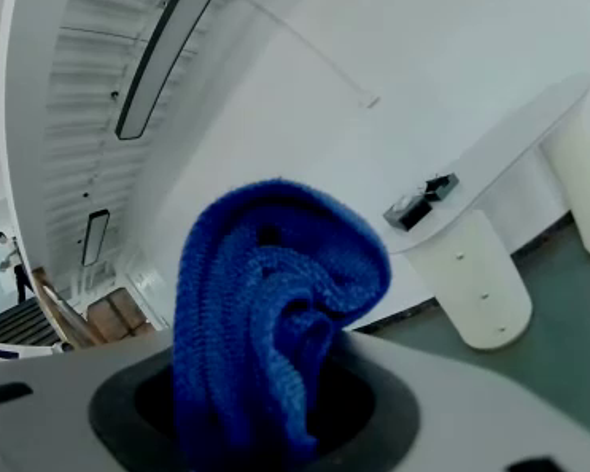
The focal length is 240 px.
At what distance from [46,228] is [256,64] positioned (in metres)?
2.470

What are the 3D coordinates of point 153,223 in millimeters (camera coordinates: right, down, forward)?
(-1583, -118, 2388)

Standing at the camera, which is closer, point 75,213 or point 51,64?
point 51,64

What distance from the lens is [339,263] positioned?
9.1cm

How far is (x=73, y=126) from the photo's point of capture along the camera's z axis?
1142mm

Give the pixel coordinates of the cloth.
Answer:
(271,296)

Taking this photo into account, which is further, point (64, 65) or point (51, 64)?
point (64, 65)

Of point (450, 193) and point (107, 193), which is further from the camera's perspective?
point (107, 193)

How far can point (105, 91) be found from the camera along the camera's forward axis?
1143mm

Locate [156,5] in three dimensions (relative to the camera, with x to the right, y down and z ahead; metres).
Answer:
(-0.783, -1.381, 0.888)

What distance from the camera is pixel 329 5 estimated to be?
102.4 cm

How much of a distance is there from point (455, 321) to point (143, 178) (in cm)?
284.2

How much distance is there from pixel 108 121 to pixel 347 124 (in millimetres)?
1755

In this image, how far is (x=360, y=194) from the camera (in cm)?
144.6

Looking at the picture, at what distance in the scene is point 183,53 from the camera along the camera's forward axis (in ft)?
4.493

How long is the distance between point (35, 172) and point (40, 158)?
14.4 cm

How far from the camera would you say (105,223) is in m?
1.929

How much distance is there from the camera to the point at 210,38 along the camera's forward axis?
134.1cm
